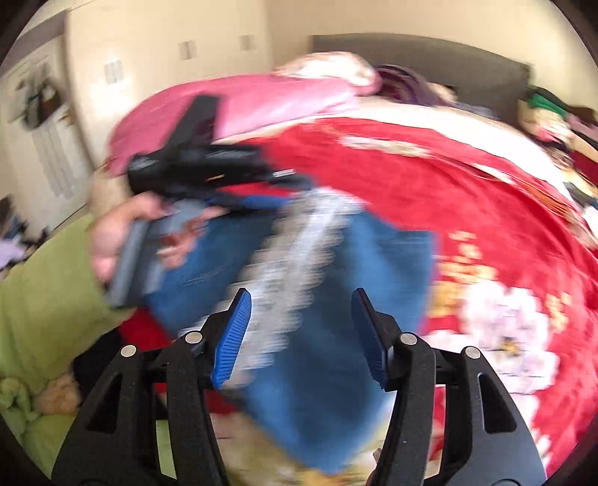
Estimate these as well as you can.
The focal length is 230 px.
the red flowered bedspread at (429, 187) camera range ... 0.323 m
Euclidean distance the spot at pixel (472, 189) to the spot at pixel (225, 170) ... 0.393 m
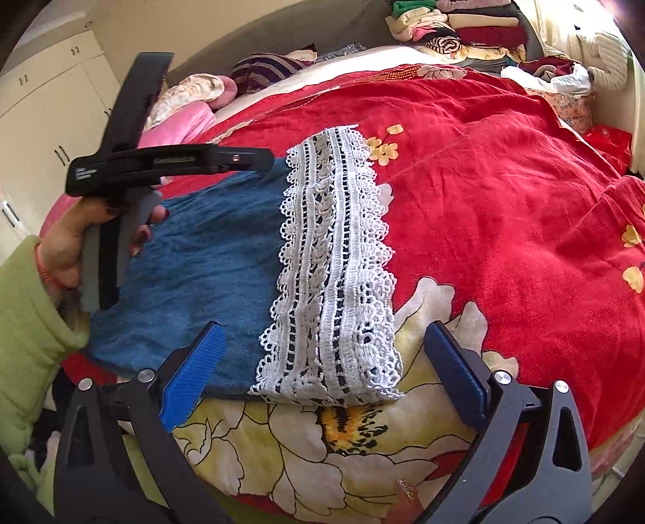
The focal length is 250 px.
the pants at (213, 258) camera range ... 0.182 m
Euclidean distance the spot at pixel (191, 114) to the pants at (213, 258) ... 1.046 m
